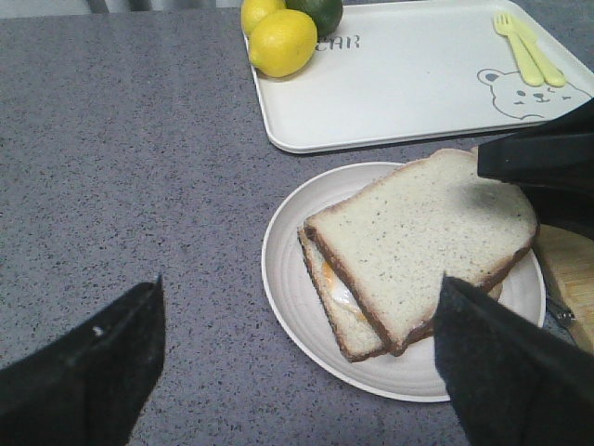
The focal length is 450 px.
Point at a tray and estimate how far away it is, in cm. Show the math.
Position in the image: (400, 85)
Edge pixels: (256, 88), (569, 51)
Size in pixels = sqrt((569 - 256)^2 + (88 - 51)^2) = 315 px
True size: about 37.3 cm
Depth = focal length * true size / size in pixels = 450 * 37.3 / 315 = 53.3 cm
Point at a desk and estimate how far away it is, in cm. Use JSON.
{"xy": [120, 158], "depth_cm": 42.6}
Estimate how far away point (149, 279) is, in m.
0.340
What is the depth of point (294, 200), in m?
0.365
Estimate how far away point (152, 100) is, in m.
0.484
